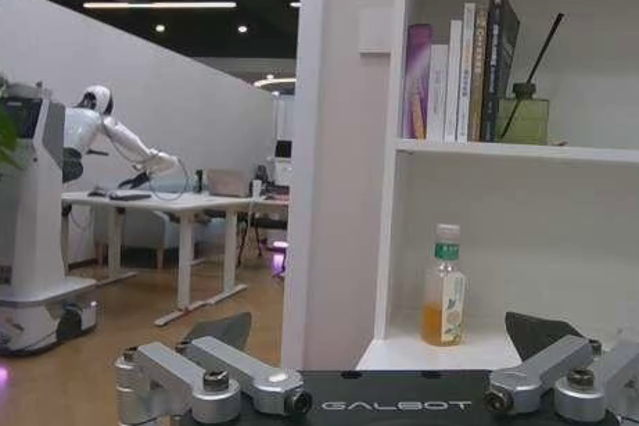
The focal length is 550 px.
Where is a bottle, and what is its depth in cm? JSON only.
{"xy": [447, 283], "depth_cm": 90.5}
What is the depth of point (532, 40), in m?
1.08
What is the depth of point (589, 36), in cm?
105.9
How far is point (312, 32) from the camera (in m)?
1.18
